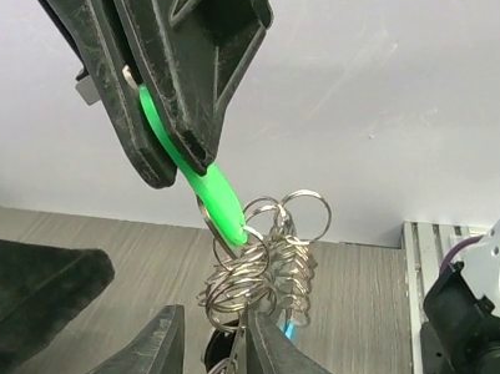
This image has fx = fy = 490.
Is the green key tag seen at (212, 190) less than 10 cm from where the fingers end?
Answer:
yes
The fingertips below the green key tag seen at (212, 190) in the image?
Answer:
yes
